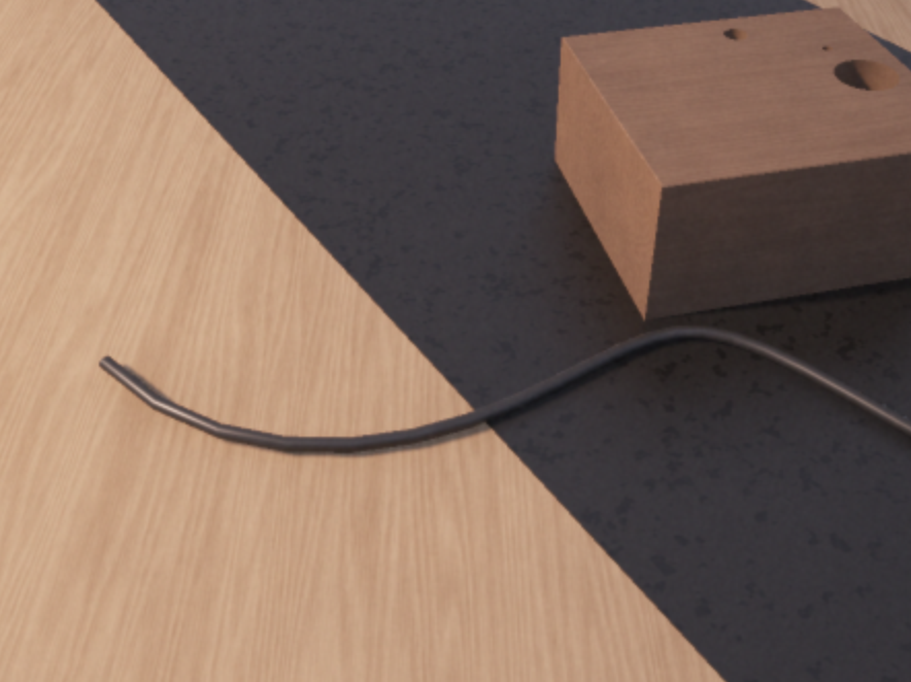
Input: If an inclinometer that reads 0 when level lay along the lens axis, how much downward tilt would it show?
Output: Approx. 41°
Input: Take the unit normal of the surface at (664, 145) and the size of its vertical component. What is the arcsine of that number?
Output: Approx. 90°
